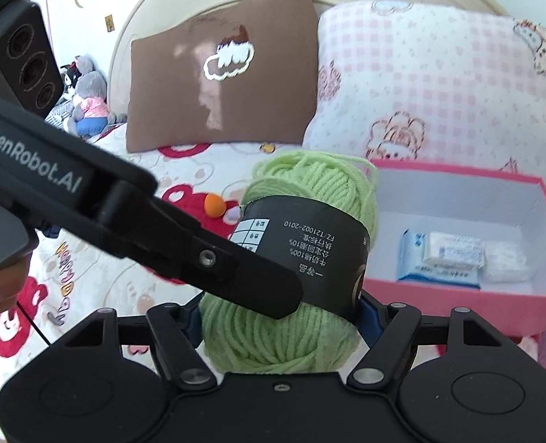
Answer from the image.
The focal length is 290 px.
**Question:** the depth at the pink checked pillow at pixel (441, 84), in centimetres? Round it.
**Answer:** 37

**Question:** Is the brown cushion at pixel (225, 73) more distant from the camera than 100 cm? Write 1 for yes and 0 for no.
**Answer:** 0

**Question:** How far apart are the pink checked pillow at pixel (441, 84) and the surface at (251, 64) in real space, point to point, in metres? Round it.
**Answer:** 0.37

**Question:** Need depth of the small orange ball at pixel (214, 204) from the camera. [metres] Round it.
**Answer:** 0.52

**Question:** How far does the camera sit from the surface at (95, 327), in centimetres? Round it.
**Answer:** 7

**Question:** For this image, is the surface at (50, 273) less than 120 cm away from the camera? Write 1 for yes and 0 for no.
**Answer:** 1

